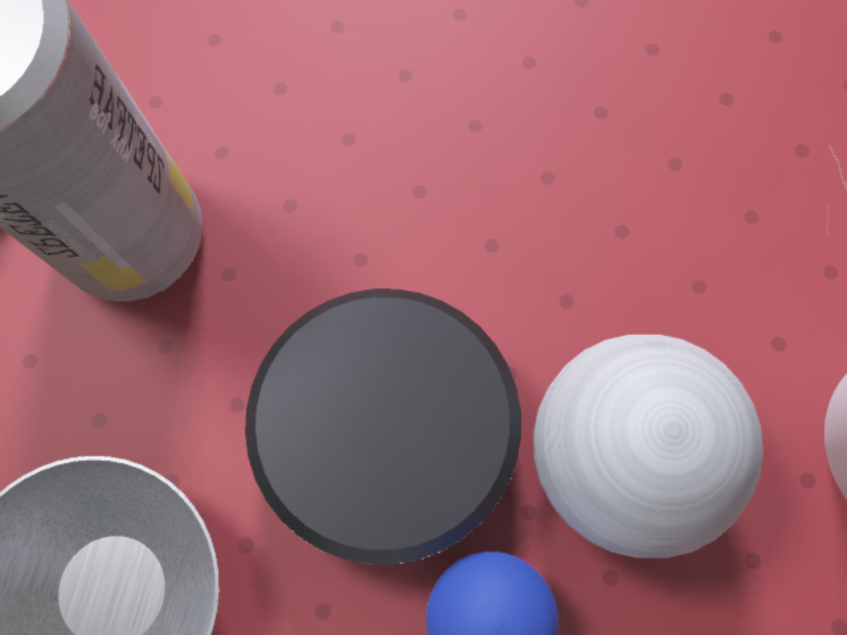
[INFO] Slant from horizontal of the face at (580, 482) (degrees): 51 deg
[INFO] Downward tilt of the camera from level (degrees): 75 deg
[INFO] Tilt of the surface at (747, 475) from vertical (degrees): 38 deg
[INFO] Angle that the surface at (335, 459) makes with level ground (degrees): 0 deg
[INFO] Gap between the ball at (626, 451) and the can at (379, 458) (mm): 4 mm
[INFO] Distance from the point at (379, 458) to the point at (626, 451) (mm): 74 mm
